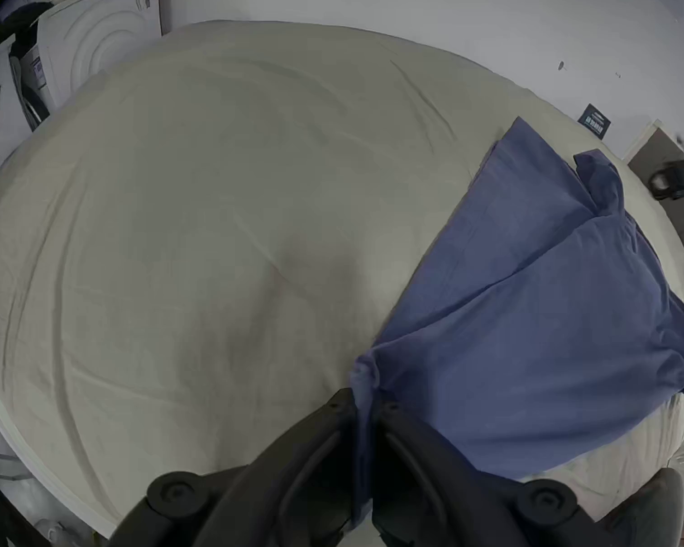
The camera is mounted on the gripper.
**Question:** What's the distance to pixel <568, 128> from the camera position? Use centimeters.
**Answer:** About 48.1 cm

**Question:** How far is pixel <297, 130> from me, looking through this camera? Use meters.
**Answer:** About 0.193 m

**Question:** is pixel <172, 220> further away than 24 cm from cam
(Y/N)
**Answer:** N

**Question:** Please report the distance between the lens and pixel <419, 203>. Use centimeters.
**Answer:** About 17.1 cm

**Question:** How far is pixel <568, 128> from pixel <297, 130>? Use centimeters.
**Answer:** About 82.7 cm

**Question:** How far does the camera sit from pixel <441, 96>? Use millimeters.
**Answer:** About 288 mm

